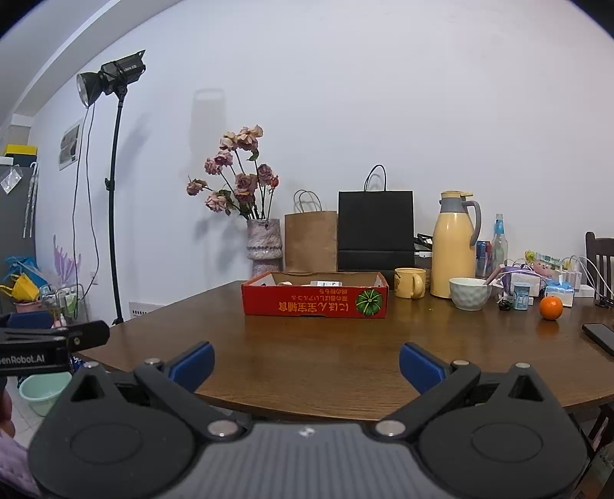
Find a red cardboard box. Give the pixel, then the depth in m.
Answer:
[315,299], 0.621 m

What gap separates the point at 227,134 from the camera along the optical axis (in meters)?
0.880

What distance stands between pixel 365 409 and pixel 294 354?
177mm

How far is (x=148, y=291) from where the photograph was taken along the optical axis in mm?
1358

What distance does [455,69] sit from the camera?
0.817m

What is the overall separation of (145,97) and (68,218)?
1.074 meters

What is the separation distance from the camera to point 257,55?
1.014 metres

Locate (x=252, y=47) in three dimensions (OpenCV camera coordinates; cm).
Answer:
(-26.5, -108.6, 101.2)

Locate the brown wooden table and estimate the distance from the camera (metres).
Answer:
(326, 365), 0.400 metres

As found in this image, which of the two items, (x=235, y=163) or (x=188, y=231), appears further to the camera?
(x=188, y=231)

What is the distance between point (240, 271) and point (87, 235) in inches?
48.54

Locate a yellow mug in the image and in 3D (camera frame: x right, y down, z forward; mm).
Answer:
(411, 282), at (290, 16, 771)

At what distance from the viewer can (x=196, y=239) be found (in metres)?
1.226

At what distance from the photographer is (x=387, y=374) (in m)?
0.364

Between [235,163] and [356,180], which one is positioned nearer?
[356,180]

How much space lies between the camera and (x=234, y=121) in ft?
3.583

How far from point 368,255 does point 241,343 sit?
574mm

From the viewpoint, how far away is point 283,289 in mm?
628

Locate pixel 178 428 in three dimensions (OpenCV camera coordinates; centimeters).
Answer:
(-2.8, 3.3, 5.1)

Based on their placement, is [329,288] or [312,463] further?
[329,288]
